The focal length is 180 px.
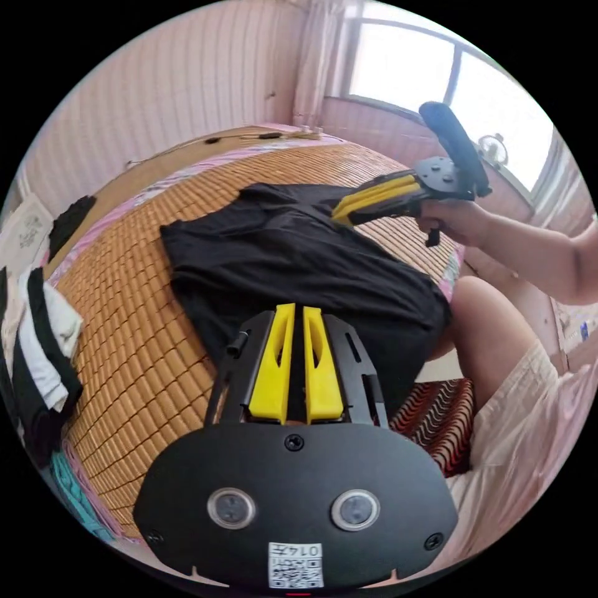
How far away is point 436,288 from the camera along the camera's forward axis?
36.4 centimetres

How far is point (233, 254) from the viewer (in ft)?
1.051

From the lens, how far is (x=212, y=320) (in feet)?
0.906

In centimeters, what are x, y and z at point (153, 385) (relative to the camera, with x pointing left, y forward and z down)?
(26.2, 22.0, 14.2)

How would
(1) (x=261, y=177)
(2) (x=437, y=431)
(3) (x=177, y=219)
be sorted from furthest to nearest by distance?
(1) (x=261, y=177) → (3) (x=177, y=219) → (2) (x=437, y=431)

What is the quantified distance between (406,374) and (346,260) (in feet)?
0.859

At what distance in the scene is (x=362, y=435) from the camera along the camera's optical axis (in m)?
0.046

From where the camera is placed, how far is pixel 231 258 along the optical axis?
0.309 m

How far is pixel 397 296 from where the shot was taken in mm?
337

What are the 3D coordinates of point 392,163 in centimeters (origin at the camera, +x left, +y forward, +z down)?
(-64.7, 90.6, -100.7)

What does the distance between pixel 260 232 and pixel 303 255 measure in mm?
112

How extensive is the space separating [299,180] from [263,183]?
0.151 meters

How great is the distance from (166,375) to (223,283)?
195 millimetres

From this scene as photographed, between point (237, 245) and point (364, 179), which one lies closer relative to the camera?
point (237, 245)

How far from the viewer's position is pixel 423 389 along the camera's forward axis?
0.410 meters

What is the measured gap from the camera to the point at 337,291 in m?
0.325

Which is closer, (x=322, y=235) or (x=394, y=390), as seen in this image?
(x=394, y=390)

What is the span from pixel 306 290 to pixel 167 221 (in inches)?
20.29

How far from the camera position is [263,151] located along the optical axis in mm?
761

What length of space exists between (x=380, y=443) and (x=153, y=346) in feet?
1.216

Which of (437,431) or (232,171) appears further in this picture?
(232,171)

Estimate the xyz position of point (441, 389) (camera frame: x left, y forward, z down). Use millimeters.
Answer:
(-372, 347, 227)

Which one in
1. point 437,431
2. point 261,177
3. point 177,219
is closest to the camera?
point 437,431
